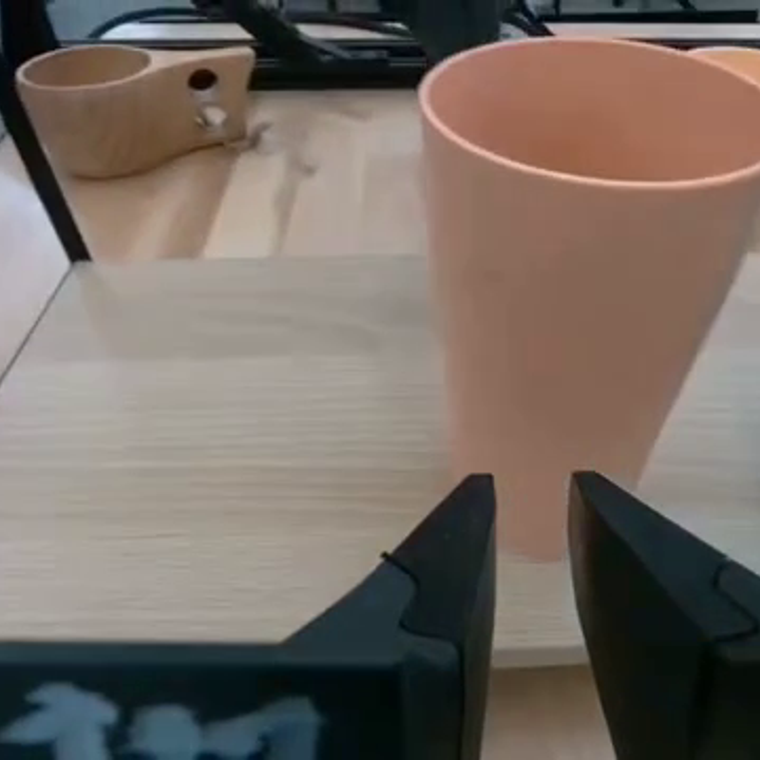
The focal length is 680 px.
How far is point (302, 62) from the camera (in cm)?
58.6
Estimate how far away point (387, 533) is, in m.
0.217
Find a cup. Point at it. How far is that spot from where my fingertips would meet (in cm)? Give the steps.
Where the fingertips would meet: at (528, 501), depth: about 10.9 cm
Cup: at (609, 146), depth: about 17.4 cm
Ahead = object depth - fingertip depth = 17.4 - 10.9 = 6.5 cm
Right of the fingertips: about 2.7 cm
Down from the fingertips: about -7.9 cm
Distance = sqrt(ahead^2 + right^2 + down^2) = sqrt(6.5^2 + 2.7^2 + (-7.9)^2) = 10.6 cm
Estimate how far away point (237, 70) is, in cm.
48.1
